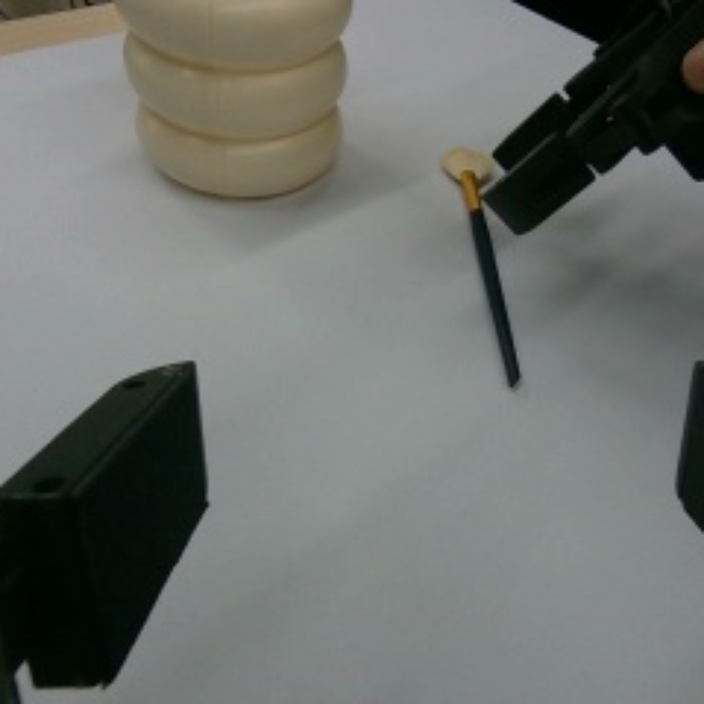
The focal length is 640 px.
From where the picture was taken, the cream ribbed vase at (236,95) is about 27.0 cm away.
